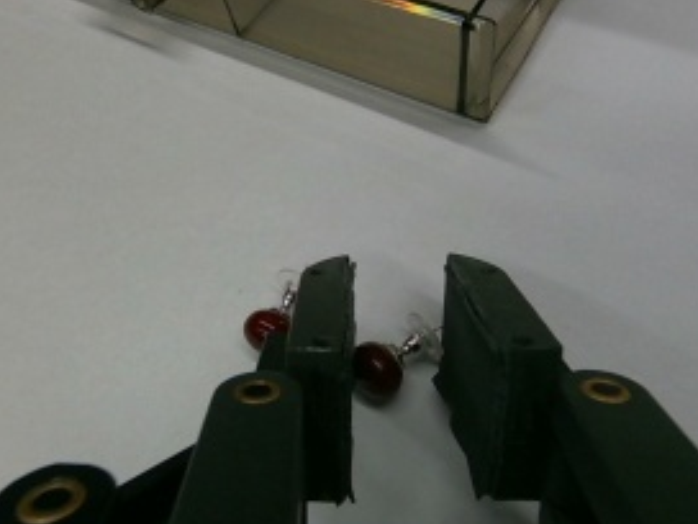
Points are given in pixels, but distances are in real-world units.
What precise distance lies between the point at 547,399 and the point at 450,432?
0.130 feet

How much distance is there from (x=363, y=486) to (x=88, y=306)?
0.246ft

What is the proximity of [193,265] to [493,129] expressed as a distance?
80mm

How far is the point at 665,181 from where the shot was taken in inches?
4.94

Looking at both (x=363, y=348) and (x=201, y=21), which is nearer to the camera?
(x=363, y=348)

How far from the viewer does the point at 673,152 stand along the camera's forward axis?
12.9 centimetres

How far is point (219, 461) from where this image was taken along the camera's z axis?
5.6cm

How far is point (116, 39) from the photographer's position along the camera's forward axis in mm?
176

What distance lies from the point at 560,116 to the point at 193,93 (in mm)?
100

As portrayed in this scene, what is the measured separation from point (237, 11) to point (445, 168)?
7.6 cm

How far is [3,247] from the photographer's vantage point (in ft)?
0.46

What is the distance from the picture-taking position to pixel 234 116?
15.3 cm

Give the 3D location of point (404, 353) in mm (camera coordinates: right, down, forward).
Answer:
(11, 18, 109)

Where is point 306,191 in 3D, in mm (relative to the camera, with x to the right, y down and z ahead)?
(-10, -17, 137)

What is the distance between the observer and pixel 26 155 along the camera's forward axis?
155 millimetres

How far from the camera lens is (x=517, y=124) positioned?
0.14m

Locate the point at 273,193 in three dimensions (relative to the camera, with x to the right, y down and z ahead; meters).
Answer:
(-0.019, -0.017, 0.138)

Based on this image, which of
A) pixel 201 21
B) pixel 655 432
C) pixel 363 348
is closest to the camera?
pixel 655 432

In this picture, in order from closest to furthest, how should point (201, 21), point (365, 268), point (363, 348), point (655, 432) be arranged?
1. point (655, 432)
2. point (363, 348)
3. point (365, 268)
4. point (201, 21)

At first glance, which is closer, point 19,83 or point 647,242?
point 647,242

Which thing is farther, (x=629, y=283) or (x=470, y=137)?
(x=470, y=137)

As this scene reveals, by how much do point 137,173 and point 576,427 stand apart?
0.411 feet

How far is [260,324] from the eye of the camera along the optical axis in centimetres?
9.9
